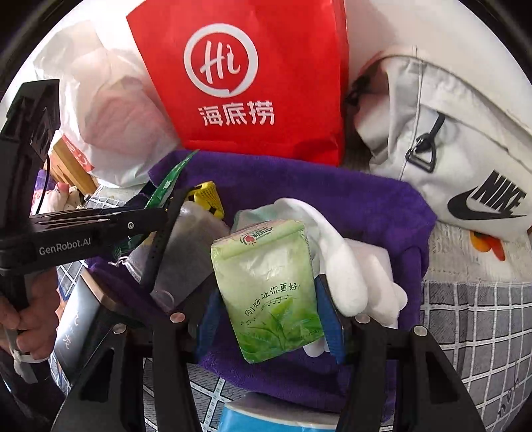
In the actual world, the white plastic bag seen at (115, 128) is how far from the green snack packet seen at (263, 269)? Measure in millimetres.
290 mm
What would you say the width of the green snack packet seen at (263, 269) is? Measure in millimetres.
47 mm
Ranking the red paper bag seen at (246, 77) and the white plastic bag seen at (115, 128) by distance from the camera, which comes out farther?
the white plastic bag
